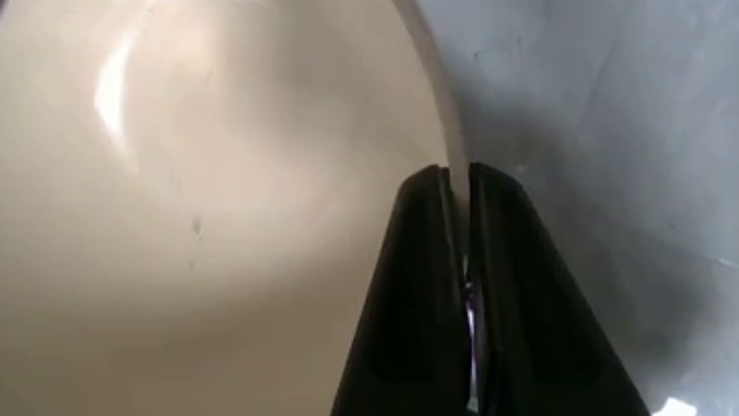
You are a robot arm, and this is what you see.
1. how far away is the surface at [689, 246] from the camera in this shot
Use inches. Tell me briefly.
Roughly 24.2 inches from the viewpoint.
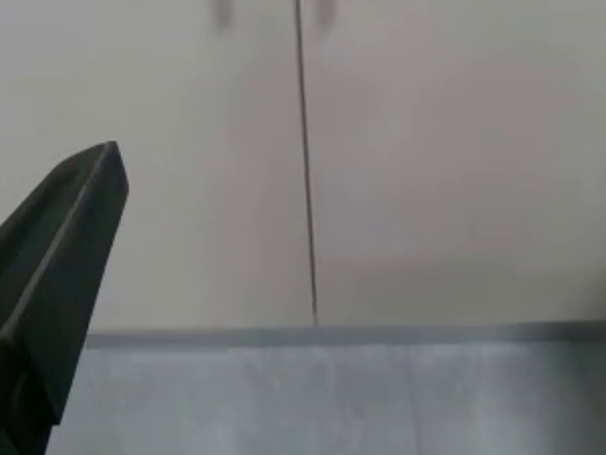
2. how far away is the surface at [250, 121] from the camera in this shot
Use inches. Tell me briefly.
Roughly 22.3 inches from the viewpoint.
